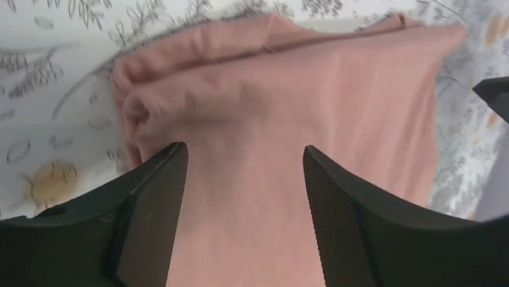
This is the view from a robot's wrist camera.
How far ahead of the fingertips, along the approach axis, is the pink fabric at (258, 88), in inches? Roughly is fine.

Around 1 in

